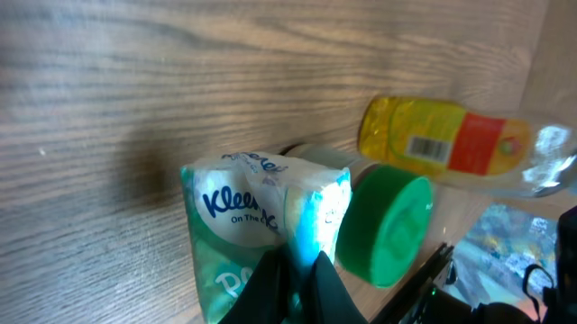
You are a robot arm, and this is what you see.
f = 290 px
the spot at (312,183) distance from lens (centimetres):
8.2
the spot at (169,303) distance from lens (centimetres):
16.6
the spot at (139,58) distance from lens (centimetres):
12.4
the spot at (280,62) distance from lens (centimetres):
17.6
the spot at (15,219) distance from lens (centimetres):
10.9
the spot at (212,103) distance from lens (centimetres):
15.3
